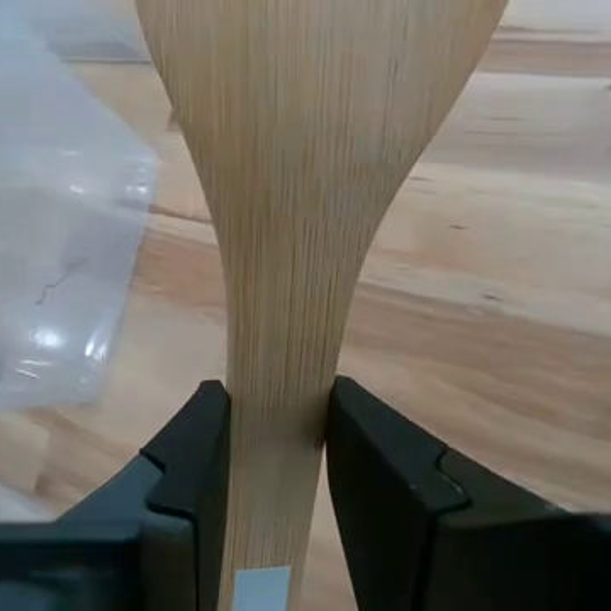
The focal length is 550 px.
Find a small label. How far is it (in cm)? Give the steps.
Position in the image: (262, 584)
Opposite edges: (235, 588), (287, 588)
Apparent size = 287 - 235 = 52 px
Actual size ≈ 1.1 cm
Distance = focal length × actual size / apparent size = 550 × 1.1 / 52 = 11.6 cm
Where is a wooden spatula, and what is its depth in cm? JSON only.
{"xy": [314, 84], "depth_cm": 7.8}
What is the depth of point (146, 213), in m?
0.299
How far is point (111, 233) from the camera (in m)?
0.307
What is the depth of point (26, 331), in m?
0.323
